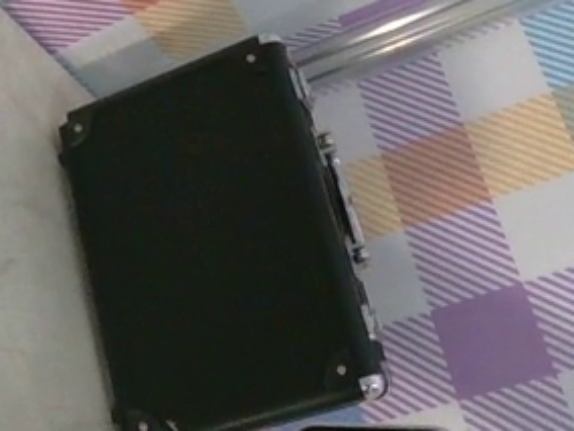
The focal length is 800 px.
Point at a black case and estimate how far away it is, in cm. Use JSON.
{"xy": [219, 227], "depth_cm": 61.2}
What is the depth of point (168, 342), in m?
0.610
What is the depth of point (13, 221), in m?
0.581
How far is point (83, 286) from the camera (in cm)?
65.4
